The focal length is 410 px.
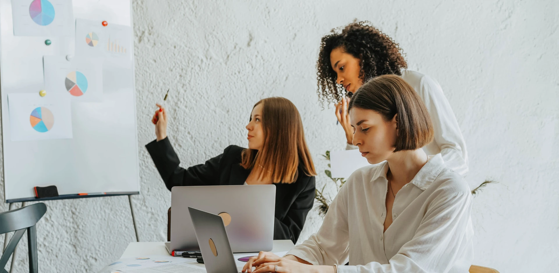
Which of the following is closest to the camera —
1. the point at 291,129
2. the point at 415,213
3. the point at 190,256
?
the point at 415,213

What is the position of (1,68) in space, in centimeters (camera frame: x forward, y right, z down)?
(193, -131, -32)

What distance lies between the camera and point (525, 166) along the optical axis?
8.74 feet

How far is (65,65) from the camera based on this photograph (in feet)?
6.65

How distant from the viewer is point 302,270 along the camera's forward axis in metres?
0.93

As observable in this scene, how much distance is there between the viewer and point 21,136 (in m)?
1.96

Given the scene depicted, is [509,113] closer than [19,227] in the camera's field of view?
No

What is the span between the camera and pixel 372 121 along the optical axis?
1.05 m

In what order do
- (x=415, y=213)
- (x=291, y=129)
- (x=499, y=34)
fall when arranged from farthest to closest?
1. (x=499, y=34)
2. (x=291, y=129)
3. (x=415, y=213)

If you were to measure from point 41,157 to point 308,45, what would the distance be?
1609 mm

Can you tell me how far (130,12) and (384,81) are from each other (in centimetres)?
162

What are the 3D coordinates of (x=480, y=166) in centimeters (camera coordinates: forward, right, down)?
(266, 131, 19)

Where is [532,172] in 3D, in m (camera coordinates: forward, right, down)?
(2.66, 1.65, 0.24)

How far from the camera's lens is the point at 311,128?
8.45 feet

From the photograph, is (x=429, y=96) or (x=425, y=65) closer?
(x=429, y=96)

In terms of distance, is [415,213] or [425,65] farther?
[425,65]

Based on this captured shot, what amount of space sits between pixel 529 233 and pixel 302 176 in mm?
1727

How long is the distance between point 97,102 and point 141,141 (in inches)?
15.5

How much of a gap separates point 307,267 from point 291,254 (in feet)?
0.72

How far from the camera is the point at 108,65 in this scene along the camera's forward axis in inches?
83.0

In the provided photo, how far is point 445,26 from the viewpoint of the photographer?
2.62m

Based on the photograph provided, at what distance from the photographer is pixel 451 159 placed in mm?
1461

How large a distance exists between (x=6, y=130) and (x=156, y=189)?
819 millimetres
